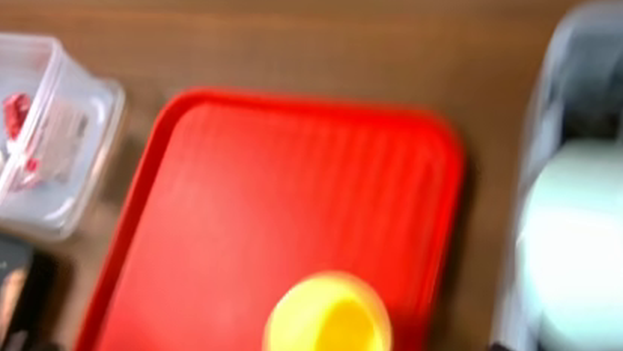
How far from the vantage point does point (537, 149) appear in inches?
11.40

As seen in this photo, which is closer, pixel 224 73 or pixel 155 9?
pixel 224 73

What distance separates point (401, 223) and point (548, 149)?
140 millimetres

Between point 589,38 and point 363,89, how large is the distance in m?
0.184

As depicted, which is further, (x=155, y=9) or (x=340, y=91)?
(x=155, y=9)

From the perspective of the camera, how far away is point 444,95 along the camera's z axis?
0.424 metres

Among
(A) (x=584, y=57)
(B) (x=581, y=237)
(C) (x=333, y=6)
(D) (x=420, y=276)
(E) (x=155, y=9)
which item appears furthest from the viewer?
(E) (x=155, y=9)

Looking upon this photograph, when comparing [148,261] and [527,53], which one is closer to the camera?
[527,53]

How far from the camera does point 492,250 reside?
374 mm

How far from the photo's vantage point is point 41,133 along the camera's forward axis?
439 millimetres

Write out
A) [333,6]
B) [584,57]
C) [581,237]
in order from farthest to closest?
1. [333,6]
2. [584,57]
3. [581,237]

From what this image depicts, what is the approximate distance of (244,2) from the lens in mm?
508

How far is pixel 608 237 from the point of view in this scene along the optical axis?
0.784ft

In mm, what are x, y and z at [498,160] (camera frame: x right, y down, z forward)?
(145, -11, 393)

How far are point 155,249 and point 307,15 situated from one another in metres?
0.276

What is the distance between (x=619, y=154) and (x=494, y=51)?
0.186 metres

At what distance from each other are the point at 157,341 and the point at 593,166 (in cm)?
36.4

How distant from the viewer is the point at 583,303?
0.247 meters

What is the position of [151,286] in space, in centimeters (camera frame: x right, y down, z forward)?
(-15.2, 10.5, 44.9)

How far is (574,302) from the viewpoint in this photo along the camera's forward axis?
0.248 m

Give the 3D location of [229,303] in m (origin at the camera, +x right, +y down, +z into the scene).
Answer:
(-0.072, 0.112, 0.420)

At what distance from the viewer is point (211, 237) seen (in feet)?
1.464

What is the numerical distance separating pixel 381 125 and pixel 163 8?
0.309m
